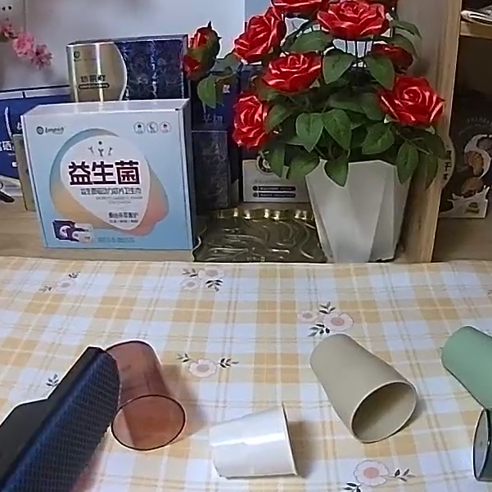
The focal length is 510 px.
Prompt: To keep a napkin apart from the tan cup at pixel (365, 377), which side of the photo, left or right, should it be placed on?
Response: left

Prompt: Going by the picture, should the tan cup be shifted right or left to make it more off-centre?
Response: right

